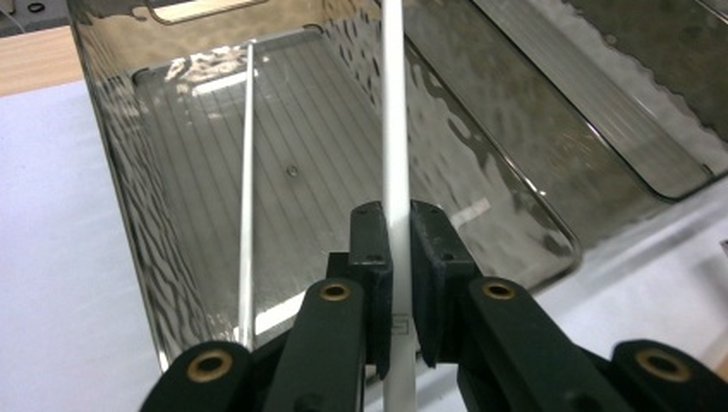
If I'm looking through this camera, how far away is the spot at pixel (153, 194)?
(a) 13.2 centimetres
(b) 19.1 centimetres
(b)
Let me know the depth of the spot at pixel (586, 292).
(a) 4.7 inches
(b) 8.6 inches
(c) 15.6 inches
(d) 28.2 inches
(b)
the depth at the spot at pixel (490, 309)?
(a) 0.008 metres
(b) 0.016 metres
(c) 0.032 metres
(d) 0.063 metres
(d)
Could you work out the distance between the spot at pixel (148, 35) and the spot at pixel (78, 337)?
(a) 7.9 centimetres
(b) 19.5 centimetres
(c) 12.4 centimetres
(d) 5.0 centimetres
(b)
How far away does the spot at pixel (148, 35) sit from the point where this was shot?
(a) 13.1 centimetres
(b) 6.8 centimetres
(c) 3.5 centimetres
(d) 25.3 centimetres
(d)
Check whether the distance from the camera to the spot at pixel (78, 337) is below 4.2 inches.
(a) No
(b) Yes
(a)
